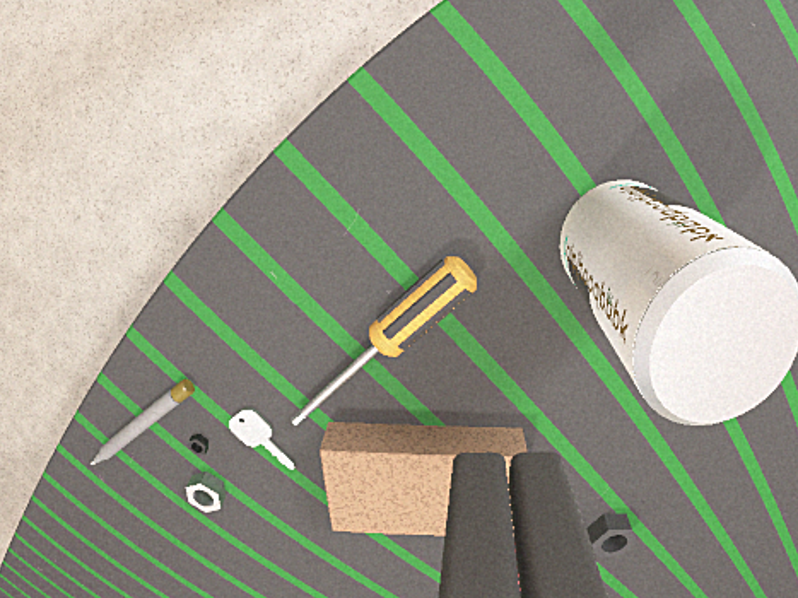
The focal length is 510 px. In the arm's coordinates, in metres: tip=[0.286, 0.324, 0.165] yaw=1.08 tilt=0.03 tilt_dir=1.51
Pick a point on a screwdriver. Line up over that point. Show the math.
Screwdriver: at (407, 320)
Going straight down, the gripper lands at: (468, 231)
Error right in the picture ≈ -0.029 m
Error up in the picture ≈ -0.038 m
Picture right, in the arm's axes = (cos(yaw), sin(yaw)) = (cos(1.08), sin(1.08)) = (0.471, 0.882)
Picture up, in the arm's axes = (-sin(yaw), cos(yaw)) = (-0.882, 0.471)
Move = error right × picture right + error up × picture up = -0.029 × (0.471, 0.882) + (-0.038) × (-0.882, 0.471) = (0.020, -0.043) m
Goal = tip + move = (0.286, 0.324) + (0.020, -0.043) = (0.306, 0.281) m
Length of the move = √(0.020² + (-0.043)²) = 0.047 m
Lined up already (within 0.02 m)? 0.047 ≥ 0.02, so no
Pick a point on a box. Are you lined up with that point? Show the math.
Box: at (400, 472)
Going straight down, the gripper lands at: (468, 231)
Error right in the picture ≈ -0.038 m
Error up in the picture ≈ -0.132 m
Picture right, in the arm's axes = (cos(yaw), sin(yaw)) = (cos(1.08), sin(1.08)) = (0.471, 0.882)
Picture up, in the arm's axes = (-sin(yaw), cos(yaw)) = (-0.882, 0.471)
Move = error right × picture right + error up × picture up = -0.038 × (0.471, 0.882) + (-0.132) × (-0.882, 0.471) = (0.099, -0.096) m
Goal = tip + move = (0.286, 0.324) + (0.099, -0.096) = (0.385, 0.228) m
Length of the move = √(0.099² + (-0.096)²) = 0.138 m
Lined up (within 0.02 m)? 0.138 ≥ 0.02, so no
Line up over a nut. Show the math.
Nut: at (195, 446)
Going straight down, the gripper lands at: (468, 231)
Error right in the picture ≈ -0.183 m
Error up in the picture ≈ -0.137 m
Picture right, in the arm's axes = (cos(yaw), sin(yaw)) = (cos(1.08), sin(1.08)) = (0.471, 0.882)
Picture up, in the arm's axes = (-sin(yaw), cos(yaw)) = (-0.882, 0.471)
Move = error right × picture right + error up × picture up = -0.183 × (0.471, 0.882) + (-0.137) × (-0.882, 0.471) = (0.035, -0.226) m
Goal = tip + move = (0.286, 0.324) + (0.035, -0.226) = (0.321, 0.098) m
Length of the move = √(0.035² + (-0.226)²) = 0.229 m
Lined up already (within 0.02 m)? 0.229 ≥ 0.02, so no
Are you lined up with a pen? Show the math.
Pen: at (146, 419)
Going straight down, the gripper lands at: (468, 231)
Error right in the picture ≈ -0.210 m
Error up in the picture ≈ -0.110 m
Picture right, in the arm's axes = (cos(yaw), sin(yaw)) = (cos(1.08), sin(1.08)) = (0.471, 0.882)
Picture up, in the arm's axes = (-sin(yaw), cos(yaw)) = (-0.882, 0.471)
Move = error right × picture right + error up × picture up = -0.210 × (0.471, 0.882) + (-0.110) × (-0.882, 0.471) = (-0.002, -0.237) m
Goal = tip + move = (0.286, 0.324) + (-0.002, -0.237) = (0.284, 0.087) m
Length of the move = √((-0.002)² + (-0.237)²) = 0.237 m
Lined up (within 0.02 m)? 0.237 ≥ 0.02, so no
